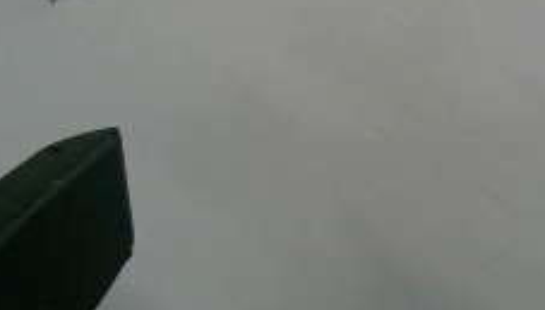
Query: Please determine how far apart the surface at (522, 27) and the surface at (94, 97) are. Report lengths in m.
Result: I get 0.161 m.
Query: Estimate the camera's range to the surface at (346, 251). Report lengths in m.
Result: The camera is 0.165 m from the surface at (346, 251).
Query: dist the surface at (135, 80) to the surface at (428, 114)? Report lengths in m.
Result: My estimate is 0.108 m.
